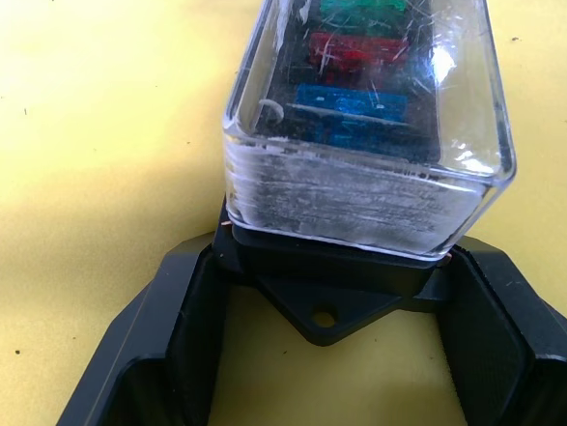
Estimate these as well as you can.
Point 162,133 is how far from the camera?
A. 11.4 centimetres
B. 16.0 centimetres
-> A.
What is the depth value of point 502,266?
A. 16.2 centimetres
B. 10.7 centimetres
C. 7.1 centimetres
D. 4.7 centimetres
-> C.
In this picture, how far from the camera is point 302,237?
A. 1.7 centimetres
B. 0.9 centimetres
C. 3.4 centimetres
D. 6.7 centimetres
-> D.
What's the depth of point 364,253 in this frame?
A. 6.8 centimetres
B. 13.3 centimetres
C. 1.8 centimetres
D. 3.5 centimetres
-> A.
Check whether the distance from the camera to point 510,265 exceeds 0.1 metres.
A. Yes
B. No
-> B.
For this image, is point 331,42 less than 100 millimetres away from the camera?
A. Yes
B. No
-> A.
